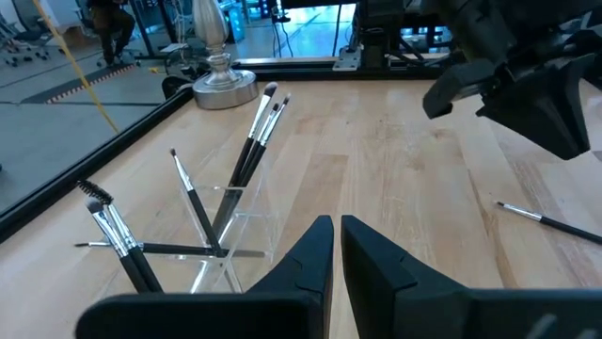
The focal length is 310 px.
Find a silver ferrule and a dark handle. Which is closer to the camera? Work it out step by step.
Silver ferrule: pixel (101, 217), depth: about 17.8 cm
Dark handle: pixel (584, 234), depth: about 27.3 cm
Depths: 17.8 < 27.3
Closer to the camera: silver ferrule
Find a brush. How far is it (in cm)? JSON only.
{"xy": [555, 224], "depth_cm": 28.6}
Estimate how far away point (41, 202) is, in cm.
39.0
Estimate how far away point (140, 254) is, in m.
0.183
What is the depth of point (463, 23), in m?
0.276
